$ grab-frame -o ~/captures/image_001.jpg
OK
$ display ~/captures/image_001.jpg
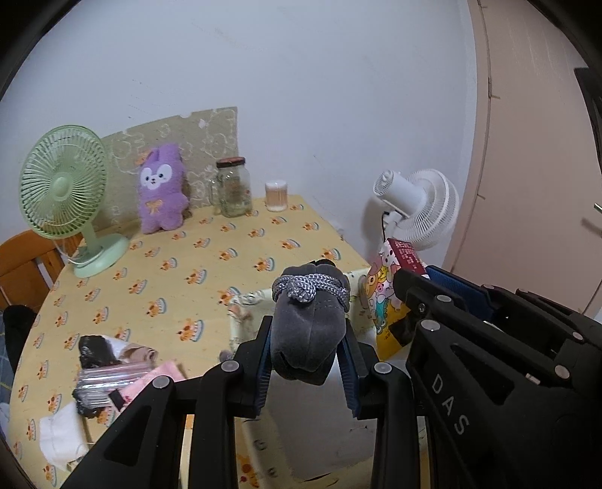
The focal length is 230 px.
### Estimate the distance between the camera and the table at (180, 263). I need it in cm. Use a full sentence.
From the viewpoint of this photo, the table at (180, 263) is 38.5 cm away.

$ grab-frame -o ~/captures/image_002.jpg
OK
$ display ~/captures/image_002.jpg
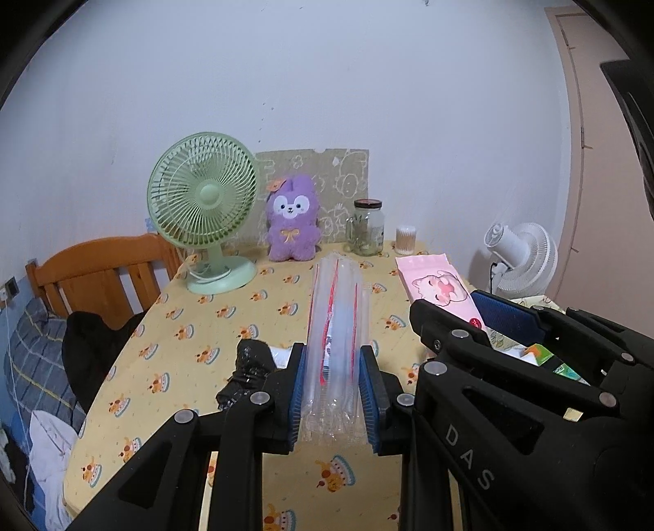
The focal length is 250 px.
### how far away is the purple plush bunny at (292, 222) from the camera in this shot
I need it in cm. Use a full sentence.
The photo places the purple plush bunny at (292, 222) at a depth of 59.6 cm.

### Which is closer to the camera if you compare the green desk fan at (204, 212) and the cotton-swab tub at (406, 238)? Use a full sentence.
Out of the green desk fan at (204, 212) and the cotton-swab tub at (406, 238), closest to the camera is the green desk fan.

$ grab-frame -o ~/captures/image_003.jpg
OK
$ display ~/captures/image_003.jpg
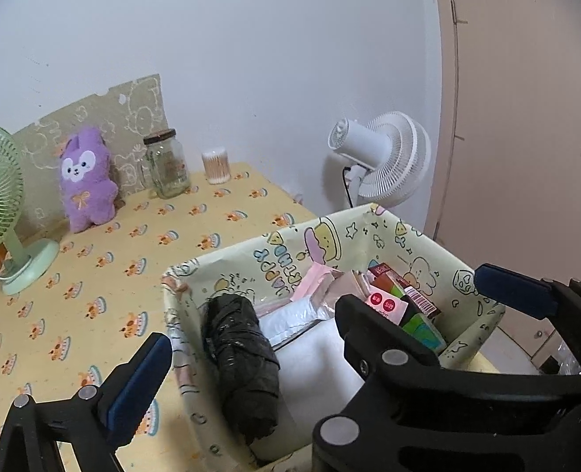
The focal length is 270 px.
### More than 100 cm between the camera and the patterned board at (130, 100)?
no

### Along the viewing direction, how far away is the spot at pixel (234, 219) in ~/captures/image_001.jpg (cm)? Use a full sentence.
In camera coordinates, the spot at pixel (234, 219) in ~/captures/image_001.jpg has a depth of 53.2 cm.

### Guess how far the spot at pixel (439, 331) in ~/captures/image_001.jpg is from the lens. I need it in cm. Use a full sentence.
Relative to the camera, the spot at pixel (439, 331) in ~/captures/image_001.jpg sits at a depth of 6.6 cm.

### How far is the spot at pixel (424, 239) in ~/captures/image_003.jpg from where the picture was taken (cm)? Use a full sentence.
The z-distance from the camera to the spot at pixel (424, 239) in ~/captures/image_003.jpg is 19.5 cm.

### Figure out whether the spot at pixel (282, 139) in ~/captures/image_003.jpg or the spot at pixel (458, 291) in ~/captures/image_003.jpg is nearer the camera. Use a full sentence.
Between the spot at pixel (458, 291) in ~/captures/image_003.jpg and the spot at pixel (282, 139) in ~/captures/image_003.jpg, the one closer to the camera is the spot at pixel (458, 291) in ~/captures/image_003.jpg.

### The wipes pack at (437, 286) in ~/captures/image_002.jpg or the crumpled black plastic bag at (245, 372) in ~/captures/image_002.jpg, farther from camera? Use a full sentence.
Of the wipes pack at (437, 286) in ~/captures/image_002.jpg and the crumpled black plastic bag at (245, 372) in ~/captures/image_002.jpg, the one with the larger depth is the crumpled black plastic bag.

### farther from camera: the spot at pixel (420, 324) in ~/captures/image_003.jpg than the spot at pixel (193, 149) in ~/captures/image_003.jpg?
no

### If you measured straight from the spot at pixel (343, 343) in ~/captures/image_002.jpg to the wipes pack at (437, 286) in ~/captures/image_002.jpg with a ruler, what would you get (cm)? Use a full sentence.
The Euclidean distance from the spot at pixel (343, 343) in ~/captures/image_002.jpg to the wipes pack at (437, 286) in ~/captures/image_002.jpg measures 7.2 cm.

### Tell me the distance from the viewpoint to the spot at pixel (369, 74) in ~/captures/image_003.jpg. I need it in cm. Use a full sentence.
The spot at pixel (369, 74) in ~/captures/image_003.jpg sits 76.3 cm from the camera.

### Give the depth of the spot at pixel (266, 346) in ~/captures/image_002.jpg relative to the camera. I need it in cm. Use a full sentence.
The estimated depth of the spot at pixel (266, 346) in ~/captures/image_002.jpg from the camera is 28.9 cm.

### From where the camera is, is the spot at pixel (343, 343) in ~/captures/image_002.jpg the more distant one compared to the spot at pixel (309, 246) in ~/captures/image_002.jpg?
no

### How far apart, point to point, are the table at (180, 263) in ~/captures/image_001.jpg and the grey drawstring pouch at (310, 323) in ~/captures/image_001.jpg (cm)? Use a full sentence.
The distance separating the table at (180, 263) in ~/captures/image_001.jpg and the grey drawstring pouch at (310, 323) in ~/captures/image_001.jpg is roughly 37.2 cm.

